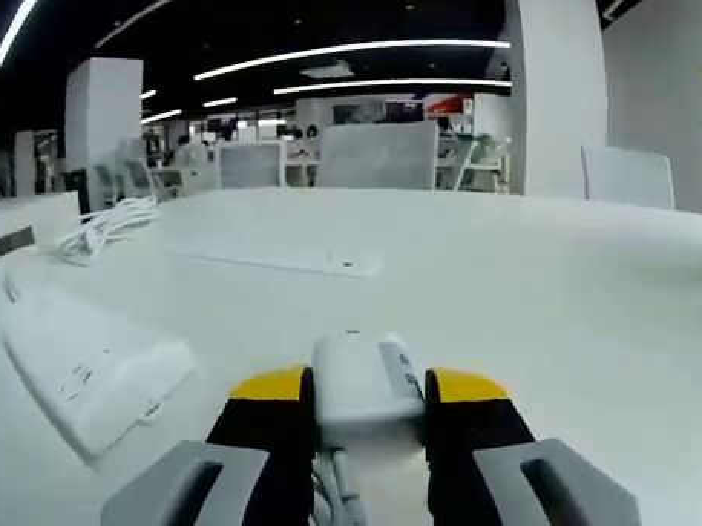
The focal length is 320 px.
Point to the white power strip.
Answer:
(88, 356)

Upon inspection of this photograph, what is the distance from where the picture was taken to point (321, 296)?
0.278 meters

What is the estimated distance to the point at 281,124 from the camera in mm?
4389

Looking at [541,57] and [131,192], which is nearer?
[541,57]

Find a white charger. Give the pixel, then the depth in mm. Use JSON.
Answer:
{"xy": [367, 378], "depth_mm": 103}

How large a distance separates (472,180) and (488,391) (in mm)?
2643

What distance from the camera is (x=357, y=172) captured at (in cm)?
114.4

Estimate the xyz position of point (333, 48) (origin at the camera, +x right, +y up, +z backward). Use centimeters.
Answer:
(-27.4, 280.8, -360.1)

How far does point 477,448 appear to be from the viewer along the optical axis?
0.217 feet

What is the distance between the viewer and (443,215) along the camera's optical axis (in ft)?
1.856

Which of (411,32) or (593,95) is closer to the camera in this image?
(593,95)

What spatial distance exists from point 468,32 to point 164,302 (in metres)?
4.352

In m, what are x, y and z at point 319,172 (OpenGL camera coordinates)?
(-0.126, 0.352, -1.233)

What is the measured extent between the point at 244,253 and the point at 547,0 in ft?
9.733

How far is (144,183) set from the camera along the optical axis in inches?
100.16

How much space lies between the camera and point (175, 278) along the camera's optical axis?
0.313m

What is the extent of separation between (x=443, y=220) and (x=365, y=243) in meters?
0.188

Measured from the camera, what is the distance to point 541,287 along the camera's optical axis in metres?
0.270

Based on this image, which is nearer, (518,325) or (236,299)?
(518,325)

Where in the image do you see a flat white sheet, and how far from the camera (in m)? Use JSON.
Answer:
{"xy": [275, 255], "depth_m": 0.376}
